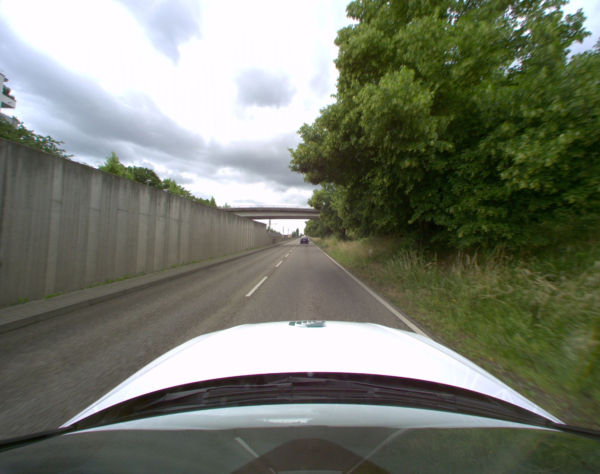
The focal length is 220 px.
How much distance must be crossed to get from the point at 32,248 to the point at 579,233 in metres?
12.0

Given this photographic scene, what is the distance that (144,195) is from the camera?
8.38 meters

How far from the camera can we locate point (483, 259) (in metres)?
5.94

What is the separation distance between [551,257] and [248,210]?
36.2 metres

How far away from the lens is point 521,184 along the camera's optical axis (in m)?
3.93

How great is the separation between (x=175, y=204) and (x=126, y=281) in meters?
4.39

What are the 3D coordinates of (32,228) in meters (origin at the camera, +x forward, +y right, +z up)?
(4.93, -5.98, 0.15)

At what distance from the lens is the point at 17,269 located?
15.4ft

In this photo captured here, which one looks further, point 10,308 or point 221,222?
point 221,222

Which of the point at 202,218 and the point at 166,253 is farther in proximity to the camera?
the point at 202,218

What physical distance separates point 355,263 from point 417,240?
11.9 ft

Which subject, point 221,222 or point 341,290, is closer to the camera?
point 341,290

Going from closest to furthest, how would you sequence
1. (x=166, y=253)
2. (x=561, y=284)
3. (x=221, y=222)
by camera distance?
(x=561, y=284)
(x=166, y=253)
(x=221, y=222)

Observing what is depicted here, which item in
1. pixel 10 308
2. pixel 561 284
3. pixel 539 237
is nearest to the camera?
pixel 561 284

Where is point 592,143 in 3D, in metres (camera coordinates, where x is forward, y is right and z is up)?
(3.69, 4.75, 1.50)

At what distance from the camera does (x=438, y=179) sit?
6.29 m

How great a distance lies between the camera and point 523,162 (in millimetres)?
3903

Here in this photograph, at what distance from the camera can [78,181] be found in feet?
19.4

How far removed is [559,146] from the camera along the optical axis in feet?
12.1

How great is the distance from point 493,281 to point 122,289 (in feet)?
28.8

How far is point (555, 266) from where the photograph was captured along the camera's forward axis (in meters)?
4.43

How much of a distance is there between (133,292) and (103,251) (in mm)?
1552

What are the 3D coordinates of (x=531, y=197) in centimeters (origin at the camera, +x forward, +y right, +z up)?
(459, 465, 77)
